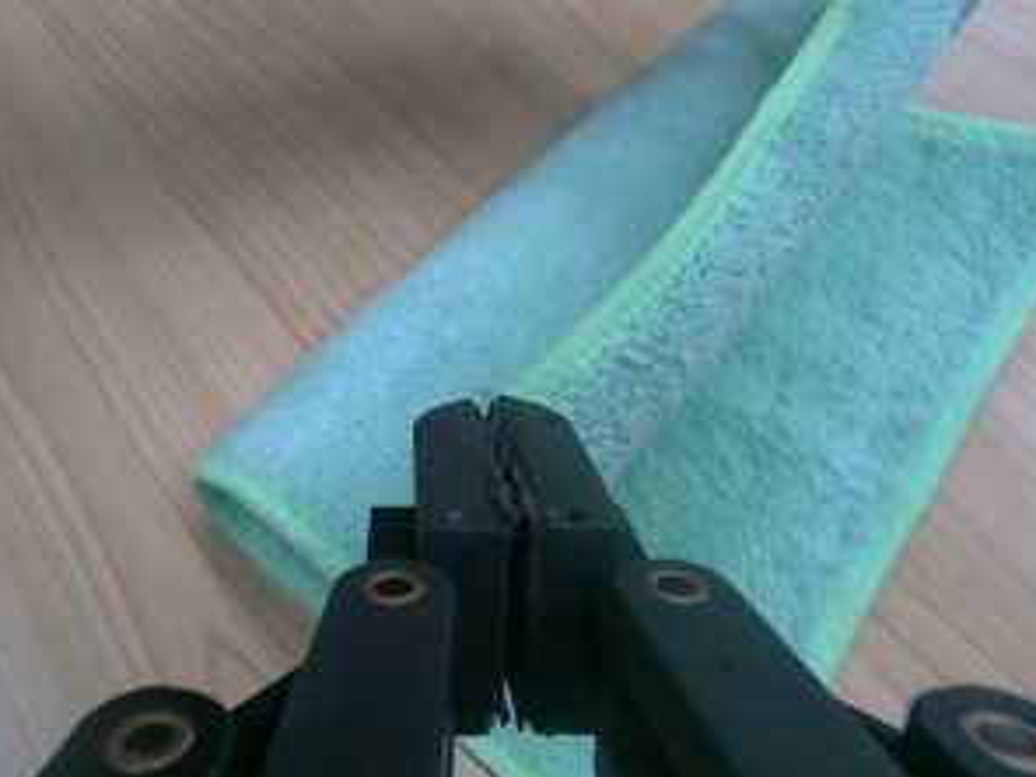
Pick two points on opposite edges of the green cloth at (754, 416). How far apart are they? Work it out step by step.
Physical span ≈ 14.1 cm
Opposite edges: (525, 171), (891, 562)
Span in pixels = √((891 − 525)² + (562 − 171)²) = 536 px
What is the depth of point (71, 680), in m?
0.16
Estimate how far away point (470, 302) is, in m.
0.20
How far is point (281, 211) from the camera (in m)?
0.23
